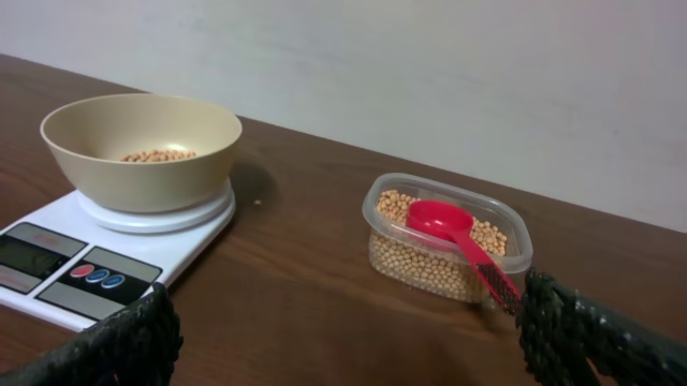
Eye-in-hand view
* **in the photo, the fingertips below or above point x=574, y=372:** above
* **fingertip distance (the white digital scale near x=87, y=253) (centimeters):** 28.4
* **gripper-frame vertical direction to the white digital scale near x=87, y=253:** down
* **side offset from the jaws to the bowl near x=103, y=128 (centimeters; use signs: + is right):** -24.9
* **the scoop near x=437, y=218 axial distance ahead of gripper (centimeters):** 24.2
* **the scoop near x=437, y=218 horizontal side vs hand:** right
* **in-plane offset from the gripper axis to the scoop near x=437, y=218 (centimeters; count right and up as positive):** [9.8, -10.2]
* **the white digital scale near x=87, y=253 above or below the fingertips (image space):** above
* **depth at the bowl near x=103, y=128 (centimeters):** 36.1
